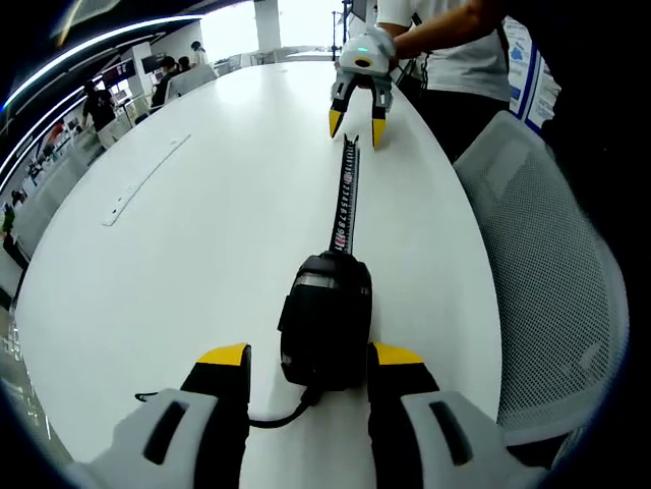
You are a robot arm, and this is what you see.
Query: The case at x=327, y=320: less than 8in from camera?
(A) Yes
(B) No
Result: (A)
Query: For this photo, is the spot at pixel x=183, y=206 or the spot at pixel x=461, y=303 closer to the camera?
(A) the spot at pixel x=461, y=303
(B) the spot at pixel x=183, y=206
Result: (A)
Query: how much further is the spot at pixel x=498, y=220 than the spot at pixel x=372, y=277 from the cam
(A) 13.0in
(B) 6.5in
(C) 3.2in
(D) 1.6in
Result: (D)
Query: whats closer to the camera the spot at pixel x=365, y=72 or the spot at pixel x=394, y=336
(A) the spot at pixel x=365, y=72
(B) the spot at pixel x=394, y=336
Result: (B)
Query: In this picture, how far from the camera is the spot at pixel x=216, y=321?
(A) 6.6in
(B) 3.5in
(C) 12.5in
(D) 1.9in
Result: (A)
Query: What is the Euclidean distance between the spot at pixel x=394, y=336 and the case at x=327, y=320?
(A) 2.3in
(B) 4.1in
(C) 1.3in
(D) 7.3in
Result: (B)
